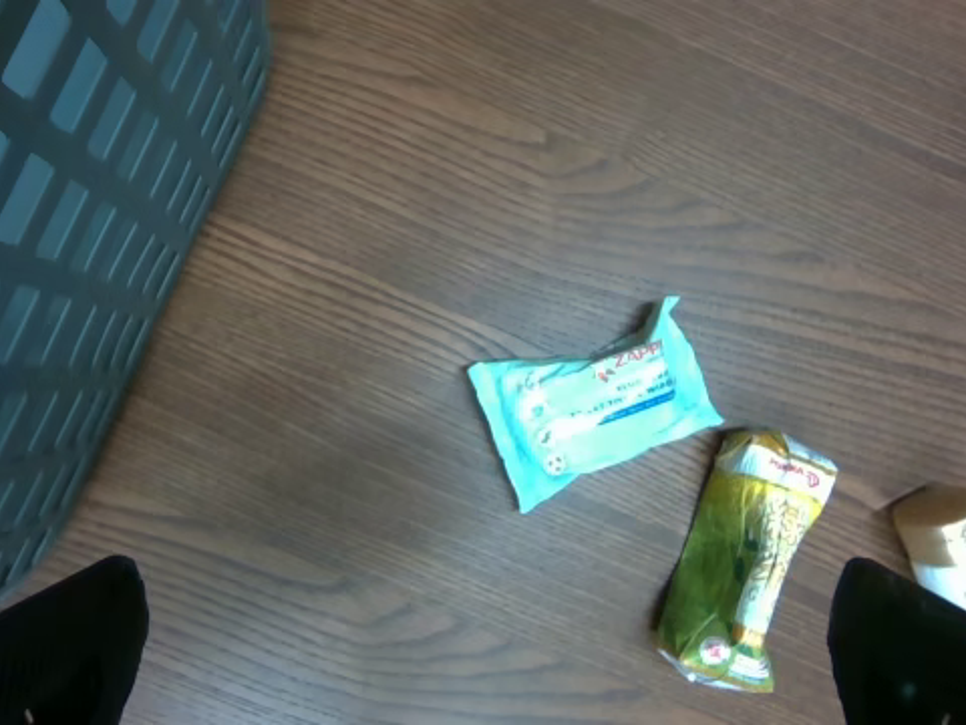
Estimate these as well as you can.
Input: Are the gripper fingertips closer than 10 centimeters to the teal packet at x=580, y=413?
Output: no
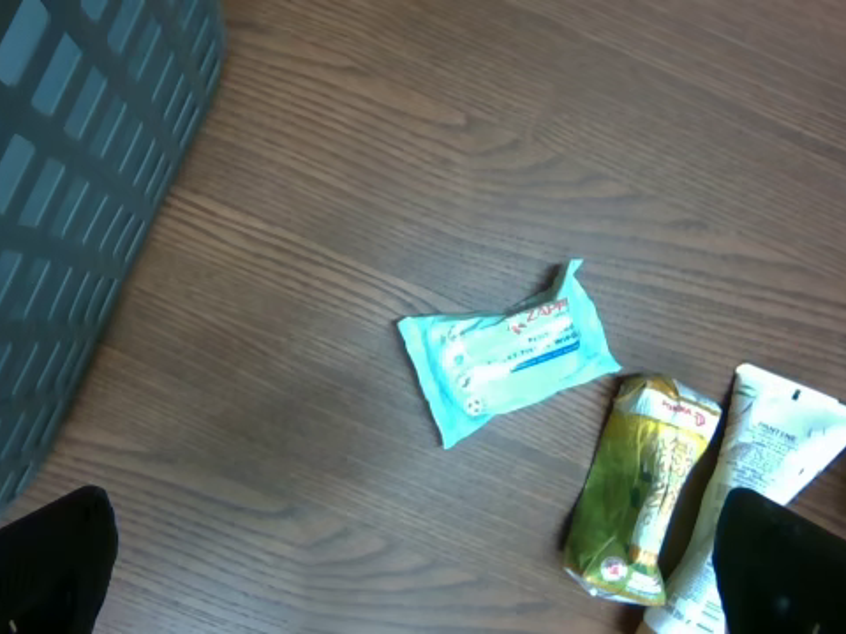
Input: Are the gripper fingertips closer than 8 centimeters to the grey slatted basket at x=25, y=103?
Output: no
